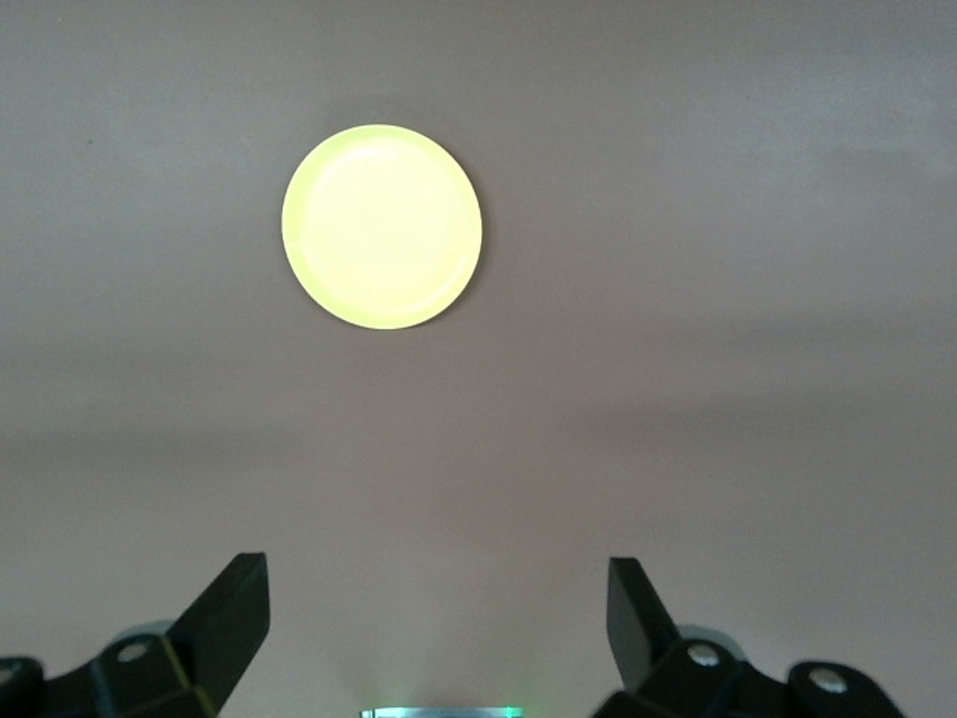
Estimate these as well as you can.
**Question:** Figure out the distance from the fingertips to the yellow plate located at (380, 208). Measure in cm. Round it.
**Answer:** 44 centimetres

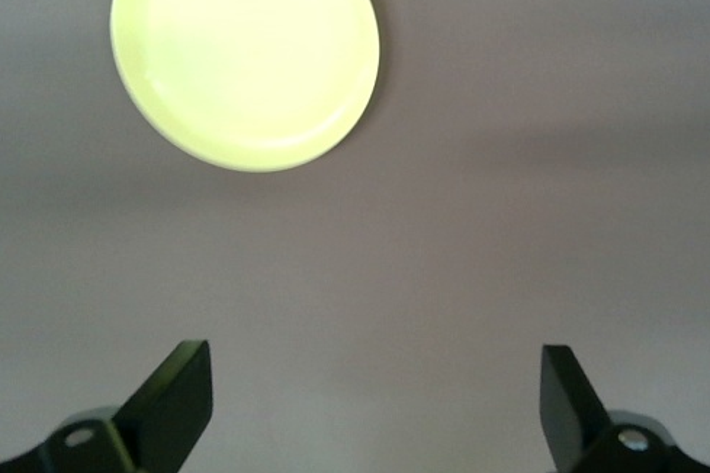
**Question:** Figure out the distance from the fingertips to the yellow plate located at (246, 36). Measure in cm. Round it.
**Answer:** 30 centimetres

